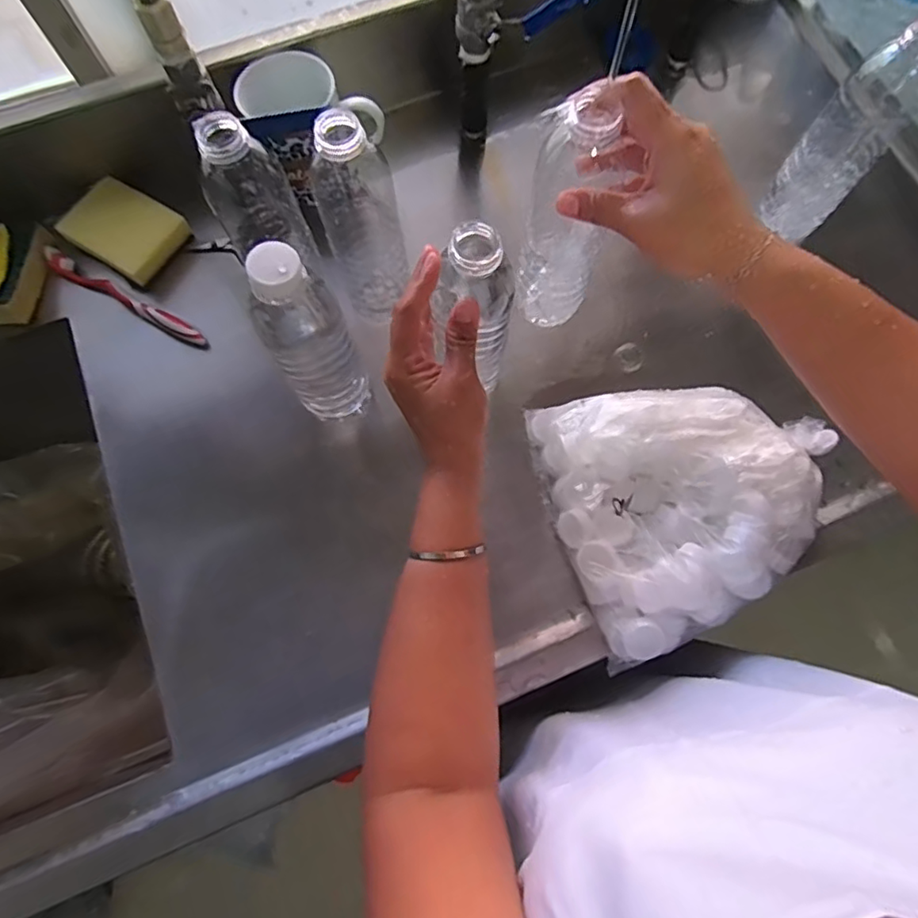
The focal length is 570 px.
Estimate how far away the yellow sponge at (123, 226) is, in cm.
56.2
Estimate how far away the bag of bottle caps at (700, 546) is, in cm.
46.4
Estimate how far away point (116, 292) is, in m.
0.549
